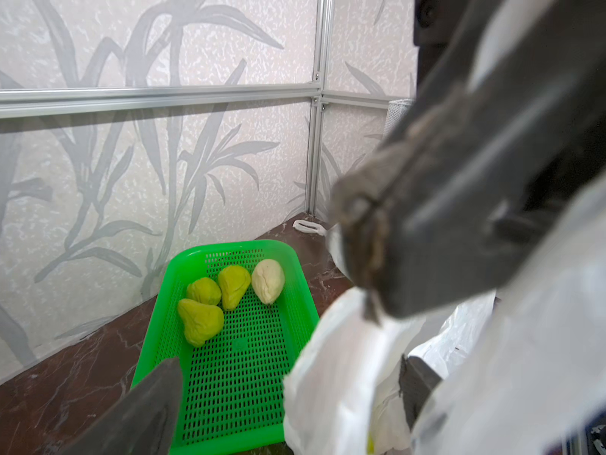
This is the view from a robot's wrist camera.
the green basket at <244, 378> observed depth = 43.0 centimetres
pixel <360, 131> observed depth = 78.6 centimetres
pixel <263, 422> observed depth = 37.6 centimetres
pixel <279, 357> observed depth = 46.3 centimetres
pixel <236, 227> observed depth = 74.2 centimetres
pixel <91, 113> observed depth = 40.3 centimetres
